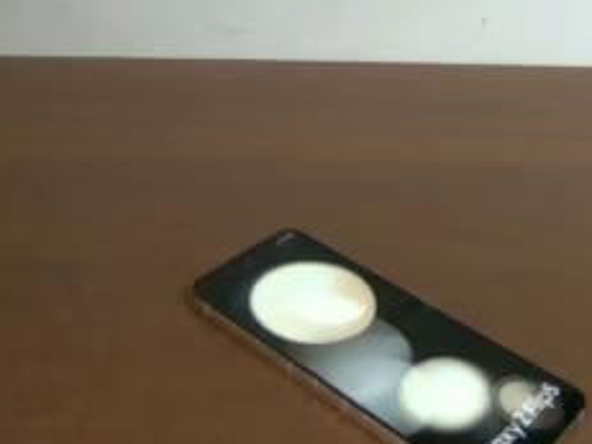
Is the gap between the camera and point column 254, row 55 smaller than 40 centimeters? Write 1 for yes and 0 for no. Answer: 0
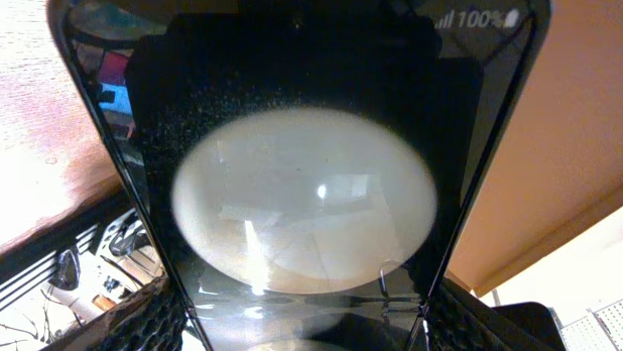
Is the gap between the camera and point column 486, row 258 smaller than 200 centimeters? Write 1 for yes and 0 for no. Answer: 1
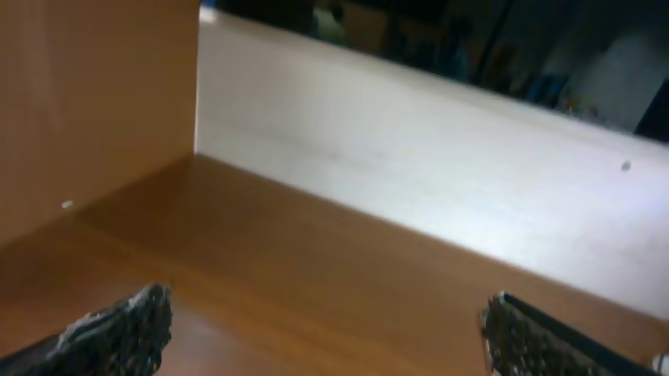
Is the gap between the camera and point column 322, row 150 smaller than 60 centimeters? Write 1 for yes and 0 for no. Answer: 0
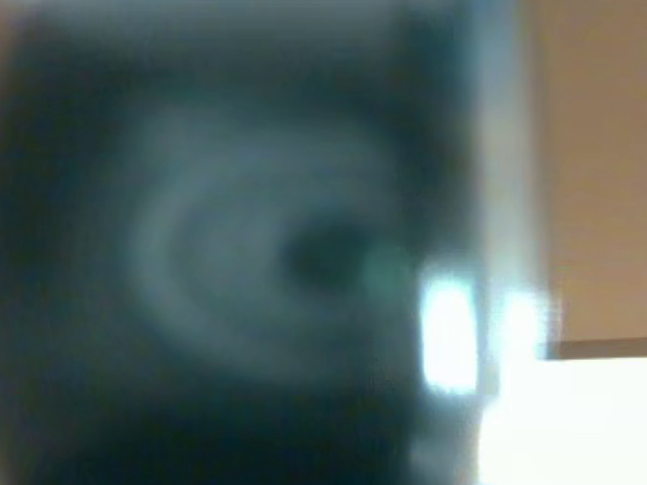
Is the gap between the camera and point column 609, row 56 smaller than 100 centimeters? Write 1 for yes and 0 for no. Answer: 1
